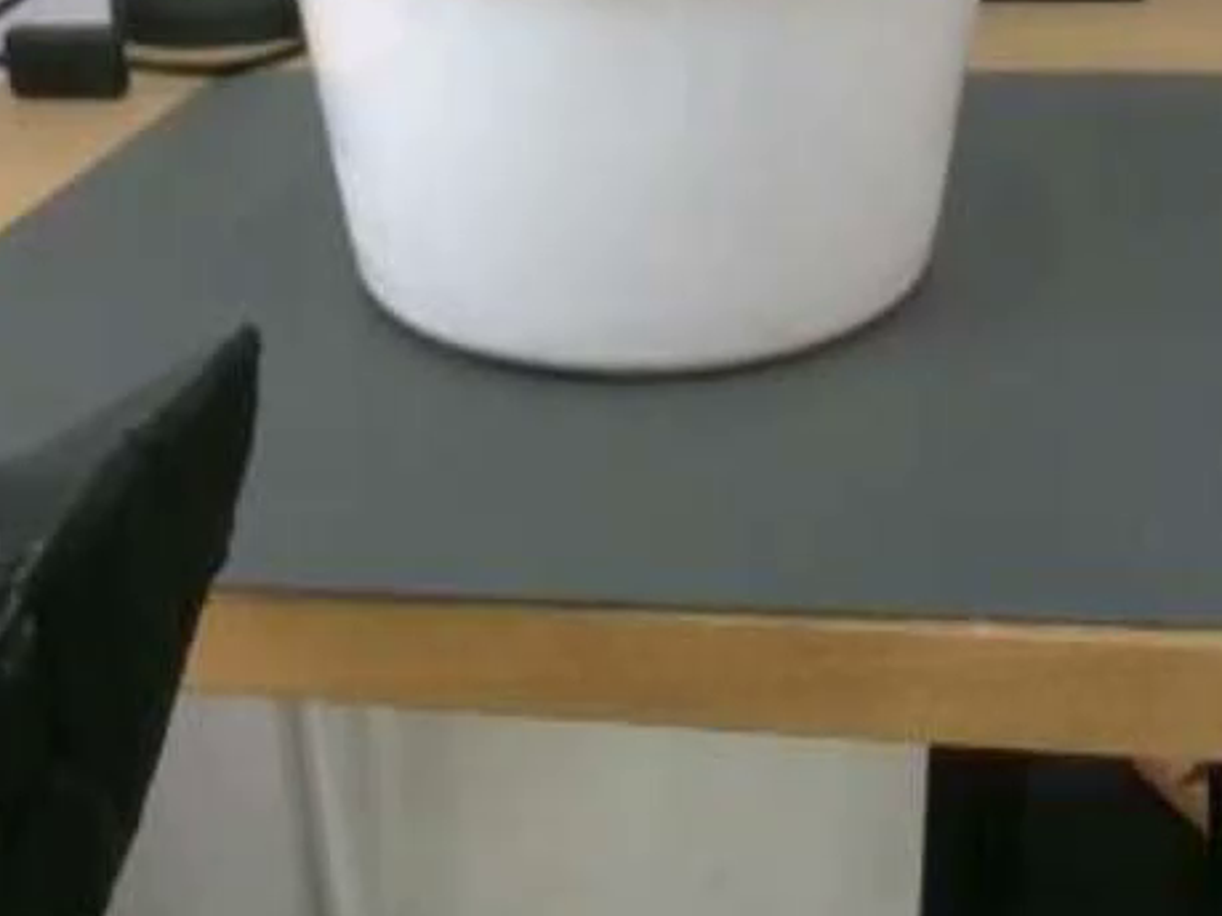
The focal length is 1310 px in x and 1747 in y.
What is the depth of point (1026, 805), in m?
1.352
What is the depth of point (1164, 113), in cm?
57.2
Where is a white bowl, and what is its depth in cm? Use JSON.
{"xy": [645, 70], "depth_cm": 33.4}
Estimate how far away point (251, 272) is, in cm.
45.2
